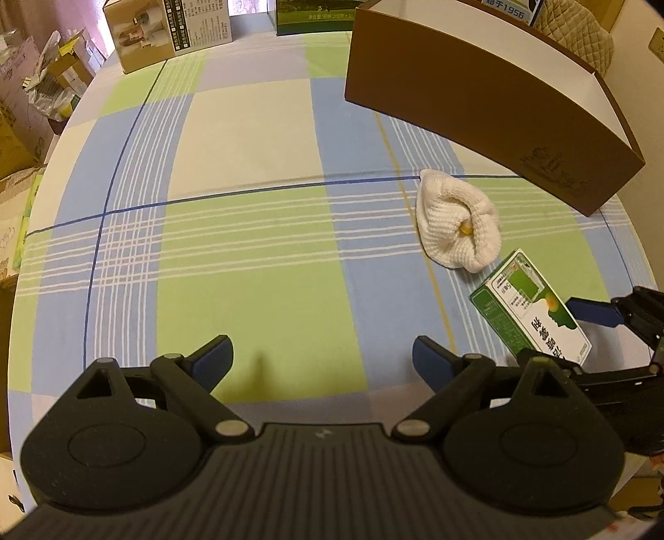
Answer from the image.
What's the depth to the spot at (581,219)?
Its depth is about 0.28 m.

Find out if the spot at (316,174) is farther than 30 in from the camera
No.

